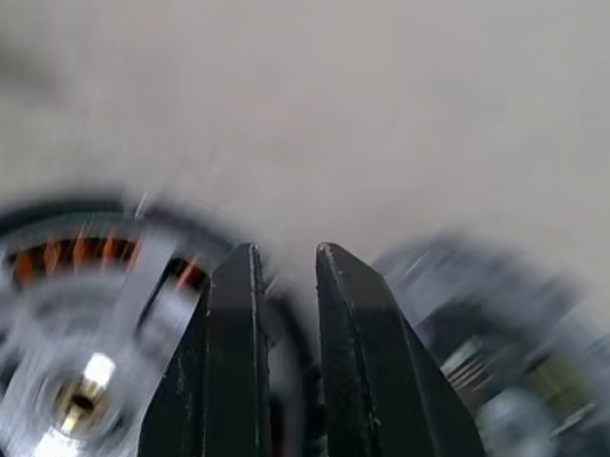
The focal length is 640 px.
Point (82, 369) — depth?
In this image, the depth of point (82, 369) is roughly 11.5 cm.
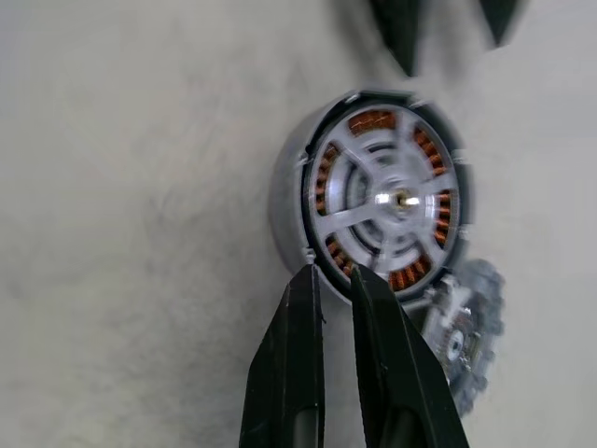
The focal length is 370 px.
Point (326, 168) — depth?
In this image, the depth of point (326, 168) is roughly 12.3 cm.
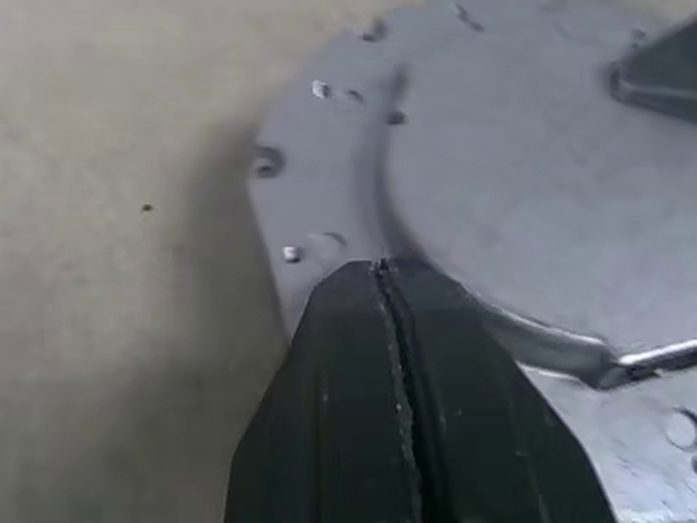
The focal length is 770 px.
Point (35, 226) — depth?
In this image, the depth of point (35, 226) is roughly 13.2 cm.
